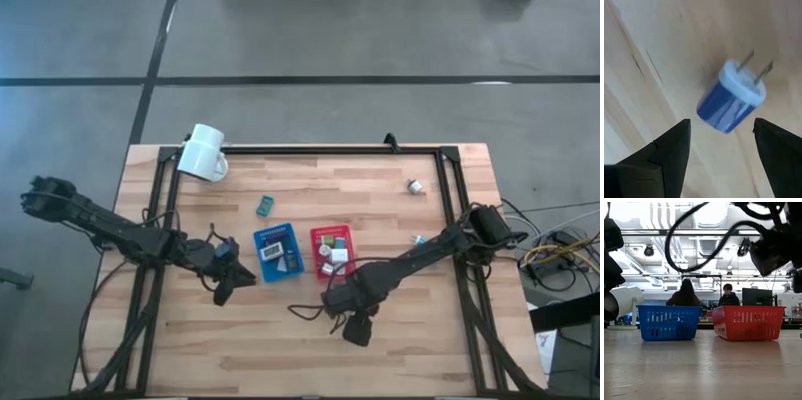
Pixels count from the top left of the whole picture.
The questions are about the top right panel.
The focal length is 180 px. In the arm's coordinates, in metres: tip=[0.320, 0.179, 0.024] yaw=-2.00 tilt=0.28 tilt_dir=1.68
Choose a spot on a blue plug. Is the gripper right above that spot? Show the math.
Blue plug: at (731, 97)
Where the gripper would land: (727, 128)
Error right in the image ≈ 0.002 m
Error up in the image ≈ 0.022 m
Image right, in the arm's axes = (cos(yaw), sin(yaw)) = (cos(-2.00), sin(-2.00)) = (-0.416, -0.909)
Image up, in the arm's axes = (-sin(yaw), cos(yaw)) = (0.909, -0.416)
Move = error right × image right + error up × image up = 0.002 × (-0.416, -0.909) + 0.022 × (0.909, -0.416) = (0.019, -0.011) m
Target = tip + move = (0.320, 0.179) + (0.019, -0.011) = (0.339, 0.168) m
Length of the move = √(0.019² + (-0.011)²) = 0.022 m
Lined up (within 0.02 m)? 0.022 ≥ 0.02, so no
